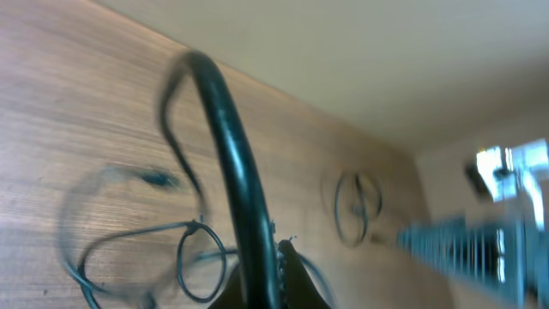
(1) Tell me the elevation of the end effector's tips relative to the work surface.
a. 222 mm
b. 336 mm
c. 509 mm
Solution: b.
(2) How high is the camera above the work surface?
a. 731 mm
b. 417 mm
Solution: b.
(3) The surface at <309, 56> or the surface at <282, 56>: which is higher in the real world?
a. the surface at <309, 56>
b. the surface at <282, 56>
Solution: a.
